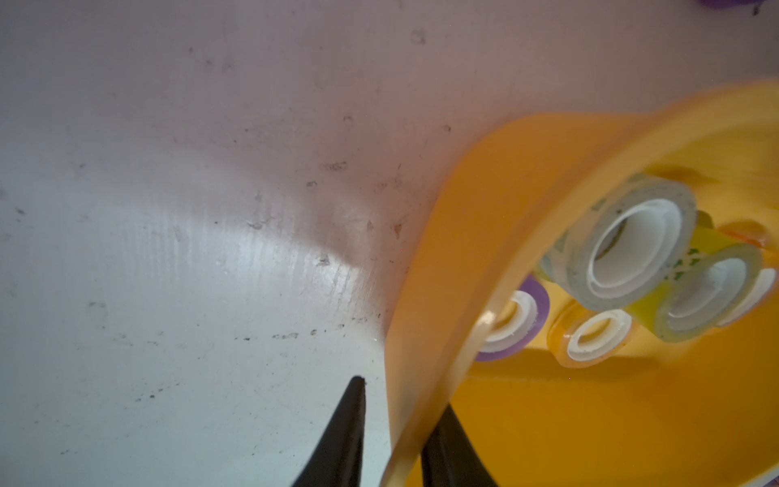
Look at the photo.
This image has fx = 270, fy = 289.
If the camera panned right, would the purple tape roll near (531,286)'s distance from the centre of the view grow?
No.

Which direction, right or left, would you tug the orange roll near (580,350) to get it farther from the middle of the image?
Right.

